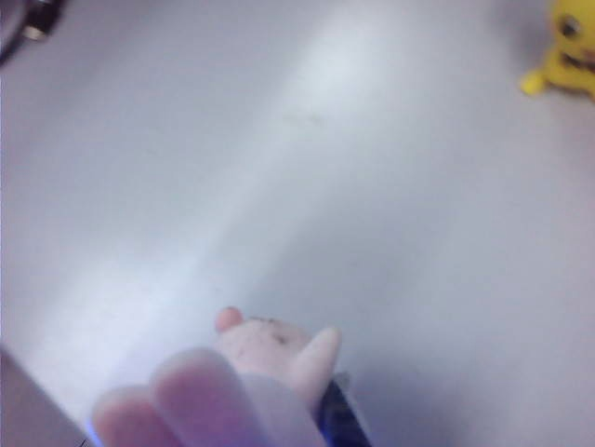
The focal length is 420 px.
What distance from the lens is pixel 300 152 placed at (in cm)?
17.9

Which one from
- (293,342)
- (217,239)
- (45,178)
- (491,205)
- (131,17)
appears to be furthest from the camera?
(131,17)

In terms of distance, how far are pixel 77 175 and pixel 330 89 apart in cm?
12.7

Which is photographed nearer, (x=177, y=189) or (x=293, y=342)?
(x=293, y=342)

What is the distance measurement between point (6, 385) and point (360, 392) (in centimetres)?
14.4

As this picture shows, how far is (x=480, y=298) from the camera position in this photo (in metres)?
0.14

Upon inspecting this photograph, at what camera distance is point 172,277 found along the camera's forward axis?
172 millimetres

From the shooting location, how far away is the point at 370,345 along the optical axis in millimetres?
143

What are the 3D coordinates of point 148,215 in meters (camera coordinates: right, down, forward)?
(-0.068, -0.003, 0.186)

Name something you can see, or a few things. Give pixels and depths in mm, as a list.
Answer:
- pink-and-white doll (265, 345): 97 mm

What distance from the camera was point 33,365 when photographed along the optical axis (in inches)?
6.78

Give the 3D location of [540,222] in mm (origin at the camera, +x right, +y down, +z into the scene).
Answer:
(81, 0, 145)

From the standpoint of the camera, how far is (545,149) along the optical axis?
154 mm

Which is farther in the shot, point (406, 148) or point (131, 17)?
point (131, 17)

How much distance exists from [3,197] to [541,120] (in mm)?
245

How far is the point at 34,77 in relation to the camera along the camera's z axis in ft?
0.79

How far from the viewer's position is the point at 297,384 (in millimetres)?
90
